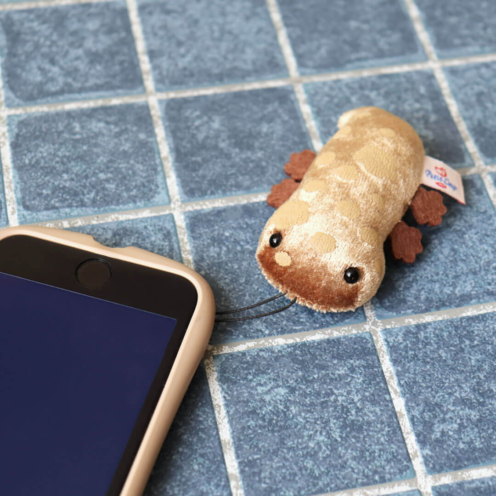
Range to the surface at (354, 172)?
292 mm.

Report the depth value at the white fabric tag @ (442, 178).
I'd say 307 mm.

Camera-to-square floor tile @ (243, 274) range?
It's roughly 306 mm from the lens.

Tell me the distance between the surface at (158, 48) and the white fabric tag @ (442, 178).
About 123 mm, straight-line.

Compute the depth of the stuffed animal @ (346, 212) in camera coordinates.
About 285 mm from the camera.

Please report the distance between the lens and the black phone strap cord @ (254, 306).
The depth is 297 mm.

